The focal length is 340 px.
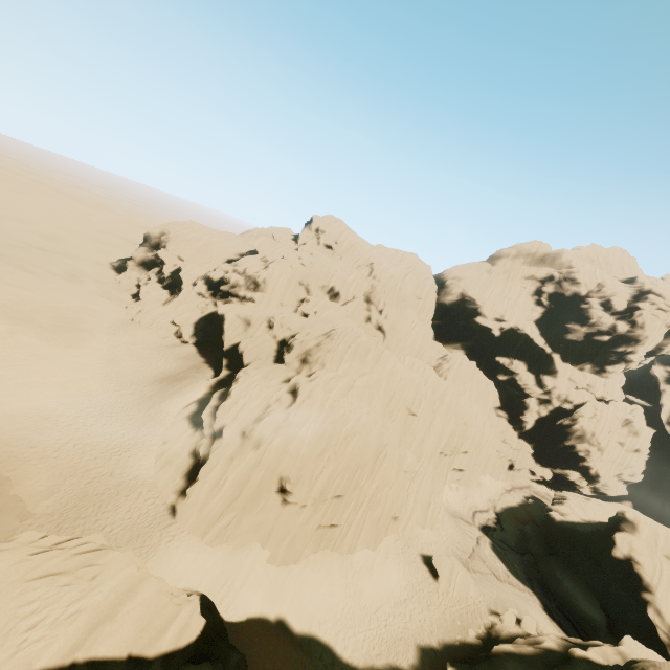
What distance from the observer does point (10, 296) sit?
36312 mm

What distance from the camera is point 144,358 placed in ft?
133

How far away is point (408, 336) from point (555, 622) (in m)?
35.0

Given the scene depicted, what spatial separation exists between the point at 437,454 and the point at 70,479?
125 feet

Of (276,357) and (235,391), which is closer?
(235,391)

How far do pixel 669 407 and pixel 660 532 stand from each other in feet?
139

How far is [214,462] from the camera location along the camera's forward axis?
25.4 metres

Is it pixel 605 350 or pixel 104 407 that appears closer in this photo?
pixel 104 407

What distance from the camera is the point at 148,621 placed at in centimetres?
968

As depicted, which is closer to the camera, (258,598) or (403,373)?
(258,598)

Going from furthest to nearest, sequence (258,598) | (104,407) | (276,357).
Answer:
1. (276,357)
2. (104,407)
3. (258,598)

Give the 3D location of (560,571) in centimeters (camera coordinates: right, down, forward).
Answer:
(2386, 2497, 3544)

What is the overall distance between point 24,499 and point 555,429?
66005 millimetres

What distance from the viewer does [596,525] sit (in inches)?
1401

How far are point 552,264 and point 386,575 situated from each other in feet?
219

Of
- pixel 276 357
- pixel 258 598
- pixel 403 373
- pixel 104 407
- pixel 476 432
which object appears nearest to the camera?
pixel 258 598

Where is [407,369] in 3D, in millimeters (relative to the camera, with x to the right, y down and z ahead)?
(9773, 4570, 45000)

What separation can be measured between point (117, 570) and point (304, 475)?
16.6m

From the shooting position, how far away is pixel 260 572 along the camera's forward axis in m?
22.8

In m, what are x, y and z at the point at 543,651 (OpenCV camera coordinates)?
(14.38, 21.80, 23.06)

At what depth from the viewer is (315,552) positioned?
2633 cm

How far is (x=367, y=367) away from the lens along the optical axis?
3847 cm

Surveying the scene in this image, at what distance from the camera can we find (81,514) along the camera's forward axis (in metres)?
21.3
